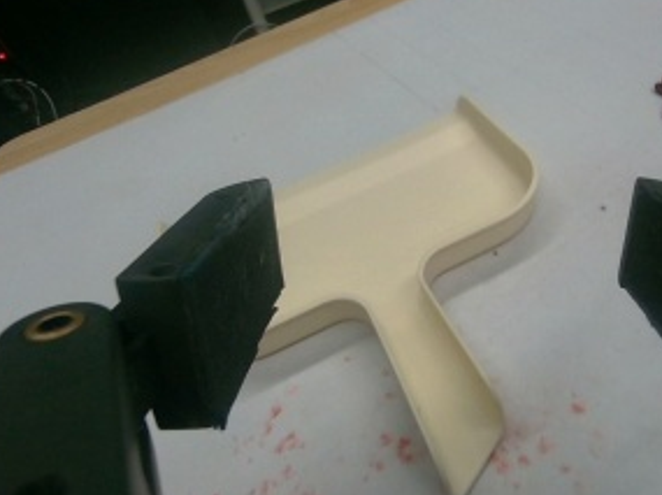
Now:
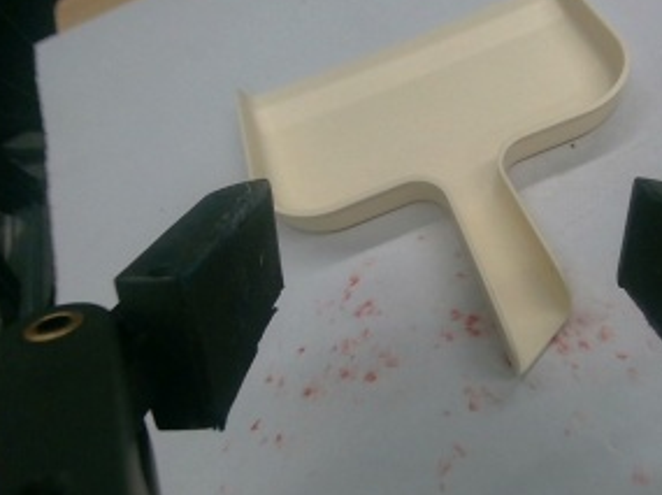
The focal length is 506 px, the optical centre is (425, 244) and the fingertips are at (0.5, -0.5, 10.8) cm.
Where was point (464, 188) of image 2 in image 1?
[387, 303]
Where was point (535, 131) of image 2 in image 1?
[455, 241]
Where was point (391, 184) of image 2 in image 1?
[312, 305]
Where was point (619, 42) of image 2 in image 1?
[526, 154]
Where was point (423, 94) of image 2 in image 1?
[346, 215]
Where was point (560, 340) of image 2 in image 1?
[499, 457]
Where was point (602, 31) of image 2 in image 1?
[511, 146]
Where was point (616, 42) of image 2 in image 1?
[524, 155]
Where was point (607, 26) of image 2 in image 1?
[514, 142]
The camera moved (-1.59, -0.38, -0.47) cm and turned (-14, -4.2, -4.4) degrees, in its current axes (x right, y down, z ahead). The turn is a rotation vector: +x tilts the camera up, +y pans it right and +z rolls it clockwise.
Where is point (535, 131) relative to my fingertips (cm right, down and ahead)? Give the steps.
In image 1: (455, 241)
Lens distortion: small
With the camera's turn undone = (455, 241) rotated by (14, 4.2, 4.4) degrees = (499, 118)
Shift in x = 499 − 535 = -36 px
Pixels from centre = 499 − 425 = 74 px
Depth = (focal length × move right − pixels from centre × move ahead) / shift = (506 × (-1.59) − 74 × (-0.47)) / (-36) = (-804.54 − (-34.78)) / (-36) = -769.76 / (-36) = 21.4 cm
Right of the camera = (x − centre x) × depth / focal length = (535 − 425) × 21.4 / 506 = 4.7 cm
Down from the camera = (y − centre y) × depth / focal length = (131 − 244) × 21.4 / 506 = -4.8 cm
From the fingertips = (right, down, depth) − fingertips = (4.7, -4.8, 21.4) − (0.5, -0.5, 10.8) = (4.2, -4.3, 10.6) cm
Between the fingers? no
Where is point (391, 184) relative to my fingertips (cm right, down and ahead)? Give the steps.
In image 1: (312, 305)
Lens distortion: small
With the camera's turn undone = (312, 305) rotated by (14, 4.2, 4.4) degrees = (351, 173)
Shift in x = 351 − 391 = -40 px
Pixels from centre = 351 − 425 = -74 px
Depth = (focal length × move right − pixels from centre × move ahead) / shift = (506 × (-1.59) − (-74) × (-0.47)) / (-40) = (-804.54 − 34.78) / (-40) = -839.32 / (-40) = 21.0 cm
Right of the camera = (x − centre x) × depth / focal length = (391 − 425) × 21.0 / 506 = -1.4 cm
Down from the camera = (y − centre y) × depth / focal length = (184 − 244) × 21.0 / 506 = -2.5 cm
From the fingertips = (right, down, depth) − fingertips = (-1.4, -2.5, 21.0) − (0.5, -0.5, 10.8) = (-1.9, -2.0, 10.2) cm
Between the fingers? no
